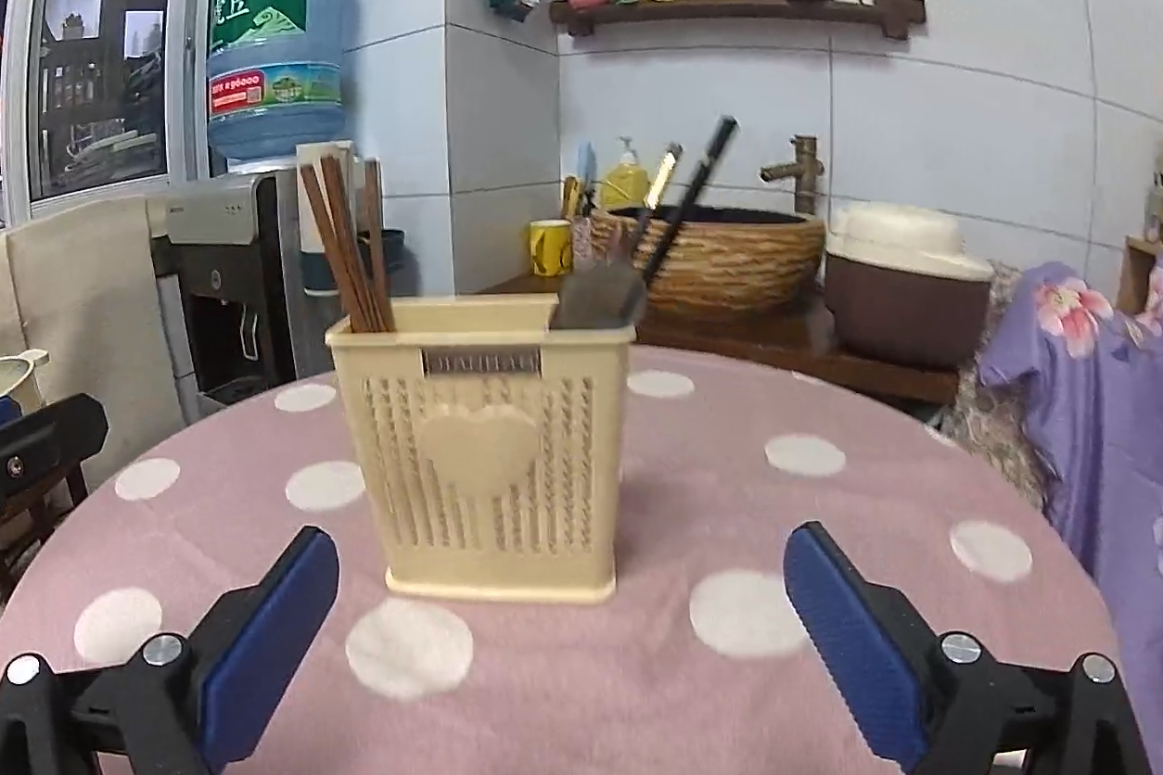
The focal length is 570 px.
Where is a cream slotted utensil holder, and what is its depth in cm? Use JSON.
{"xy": [486, 456], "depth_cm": 26.4}
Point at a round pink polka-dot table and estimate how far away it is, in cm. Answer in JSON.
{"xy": [559, 743], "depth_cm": 21.0}
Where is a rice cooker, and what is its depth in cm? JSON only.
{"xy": [902, 298], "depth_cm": 57.4}
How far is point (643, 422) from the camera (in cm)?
50.7
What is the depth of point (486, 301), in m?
0.31
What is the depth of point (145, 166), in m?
0.86
